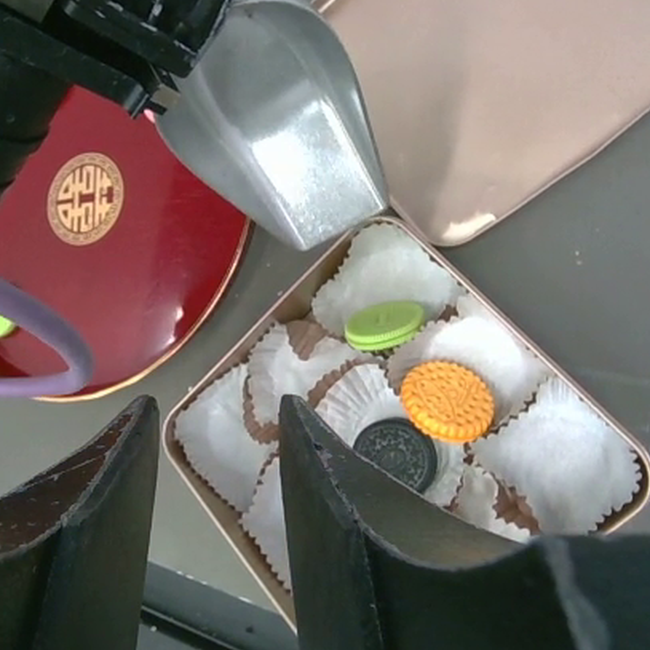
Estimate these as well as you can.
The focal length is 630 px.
To tow the orange cookie further from the centre of the photo, which side of it should the rope be tied to, left or right? Answer in JSON.

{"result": "right"}

Suppose a sheet of paper hides the photo's left half. Would most of the red plate near (107, 230) be hidden? Answer in JSON.

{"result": "yes"}

Which side of the gripper, right or left, faces away from the orange cookie in the camera image? Answer in JSON.

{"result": "left"}

